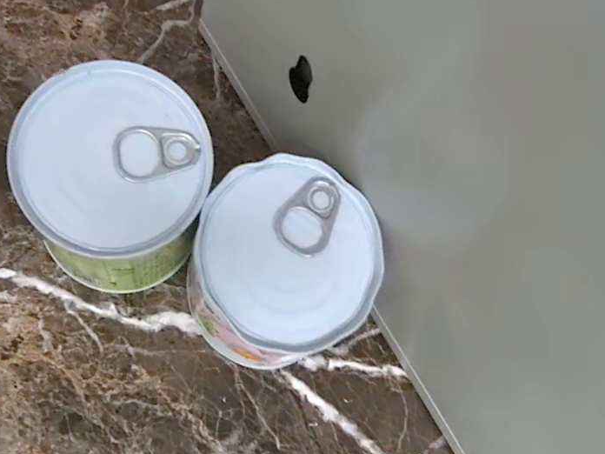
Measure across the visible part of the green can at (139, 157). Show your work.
Actual size ≈ 7.4 cm
Edge pixels: (35, 227), (203, 116)
Apparent size = √((203 - 35)² + (227 - 116)²) = 201 px
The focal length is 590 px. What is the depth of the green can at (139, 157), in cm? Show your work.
Depth = focal length · actual size / apparent size = 590 · 7.4 / 201 = 21.7 cm
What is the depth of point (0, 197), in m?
0.270
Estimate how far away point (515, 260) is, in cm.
18.2
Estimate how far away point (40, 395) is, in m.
0.252
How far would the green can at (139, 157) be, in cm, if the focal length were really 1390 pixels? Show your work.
Depth = focal length · actual size / apparent size = 1390 · 7.4 / 201 = 51.2 cm
